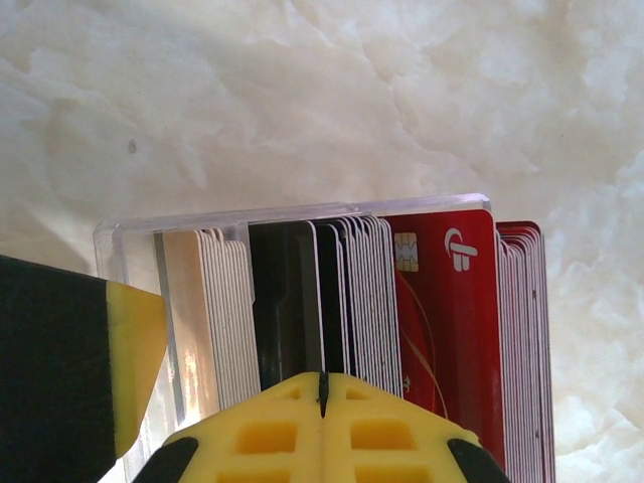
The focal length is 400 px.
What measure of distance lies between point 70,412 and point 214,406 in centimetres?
3.7

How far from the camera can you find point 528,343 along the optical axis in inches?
3.67

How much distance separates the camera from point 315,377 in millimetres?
86

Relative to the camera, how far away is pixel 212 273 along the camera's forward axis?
0.319 feet

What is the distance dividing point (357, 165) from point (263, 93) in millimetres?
47

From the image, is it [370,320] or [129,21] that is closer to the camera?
[370,320]

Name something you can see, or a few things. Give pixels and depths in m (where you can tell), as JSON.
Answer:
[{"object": "red card", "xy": [453, 322], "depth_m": 0.093}, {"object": "black card", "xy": [283, 292], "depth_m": 0.098}, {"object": "tan batch", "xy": [196, 303]}, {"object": "credit cards", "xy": [352, 303], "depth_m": 0.093}]

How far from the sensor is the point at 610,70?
0.634 ft

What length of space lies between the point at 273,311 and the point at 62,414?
1.87 inches

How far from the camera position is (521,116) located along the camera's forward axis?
7.19 inches

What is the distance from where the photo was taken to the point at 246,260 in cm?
10.0

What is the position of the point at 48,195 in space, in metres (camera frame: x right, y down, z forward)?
(-0.097, -0.018, 0.139)

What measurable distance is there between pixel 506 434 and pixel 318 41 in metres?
0.150

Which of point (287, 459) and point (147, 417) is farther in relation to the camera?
point (147, 417)

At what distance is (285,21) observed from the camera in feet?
0.508

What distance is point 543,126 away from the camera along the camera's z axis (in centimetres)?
18.6

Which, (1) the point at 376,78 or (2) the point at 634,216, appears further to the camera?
(2) the point at 634,216

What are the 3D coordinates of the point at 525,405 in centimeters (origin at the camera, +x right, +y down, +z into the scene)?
(4.9, 3.8, 9.4)
